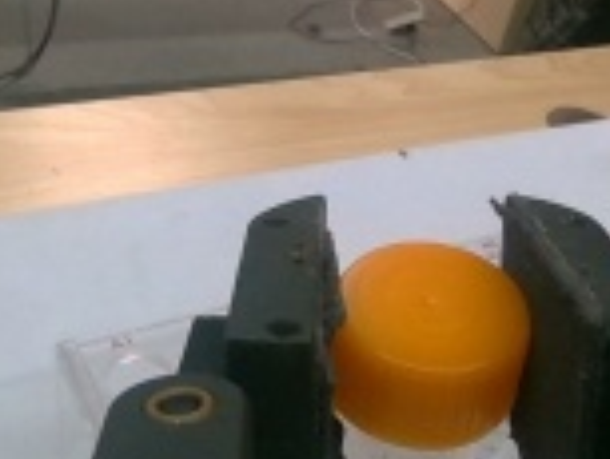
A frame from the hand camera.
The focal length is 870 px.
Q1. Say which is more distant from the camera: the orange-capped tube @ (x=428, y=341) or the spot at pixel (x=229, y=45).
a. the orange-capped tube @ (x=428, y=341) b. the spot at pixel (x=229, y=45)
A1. b

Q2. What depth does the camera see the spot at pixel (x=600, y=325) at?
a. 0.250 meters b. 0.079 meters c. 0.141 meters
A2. b

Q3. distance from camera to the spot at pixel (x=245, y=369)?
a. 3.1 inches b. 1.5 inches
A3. a

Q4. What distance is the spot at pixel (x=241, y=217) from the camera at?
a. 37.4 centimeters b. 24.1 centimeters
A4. a

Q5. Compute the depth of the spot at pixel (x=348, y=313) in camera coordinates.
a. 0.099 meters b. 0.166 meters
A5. a

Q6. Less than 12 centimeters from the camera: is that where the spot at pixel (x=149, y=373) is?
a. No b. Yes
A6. a

